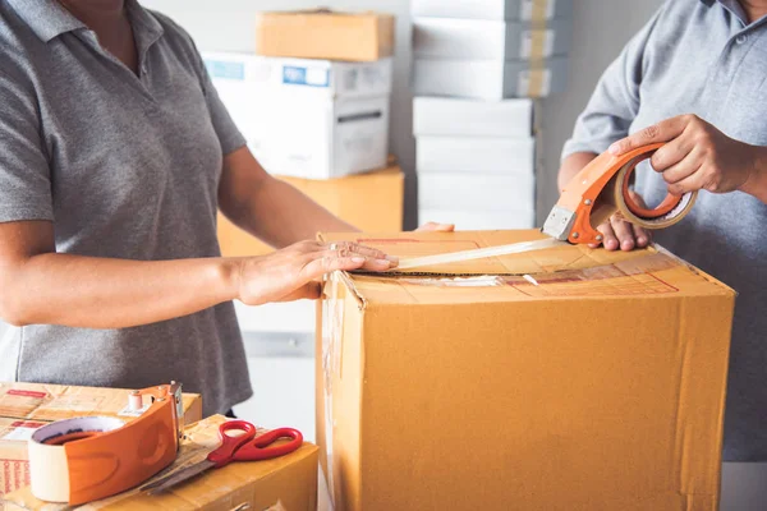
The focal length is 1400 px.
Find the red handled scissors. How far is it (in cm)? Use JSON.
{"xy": [234, 451], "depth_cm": 145.4}
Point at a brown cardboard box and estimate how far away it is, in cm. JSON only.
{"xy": [340, 201], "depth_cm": 307.2}
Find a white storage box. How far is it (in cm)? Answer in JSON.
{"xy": [307, 111], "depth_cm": 303.2}
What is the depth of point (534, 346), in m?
1.405
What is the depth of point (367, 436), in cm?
140.5
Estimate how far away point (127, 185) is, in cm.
171.6
